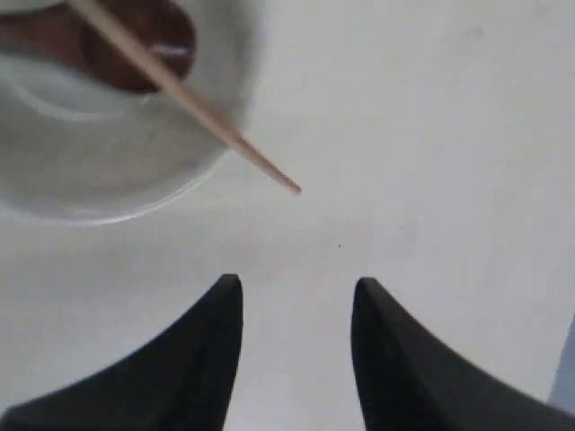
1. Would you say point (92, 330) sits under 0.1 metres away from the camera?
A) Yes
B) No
B)
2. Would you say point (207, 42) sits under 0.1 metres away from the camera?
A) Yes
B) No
B)
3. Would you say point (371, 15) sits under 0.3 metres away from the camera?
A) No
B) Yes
B)
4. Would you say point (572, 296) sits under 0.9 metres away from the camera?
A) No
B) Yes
B)
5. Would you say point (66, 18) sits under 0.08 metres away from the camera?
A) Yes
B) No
B)
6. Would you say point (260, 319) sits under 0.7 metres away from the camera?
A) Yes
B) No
A)
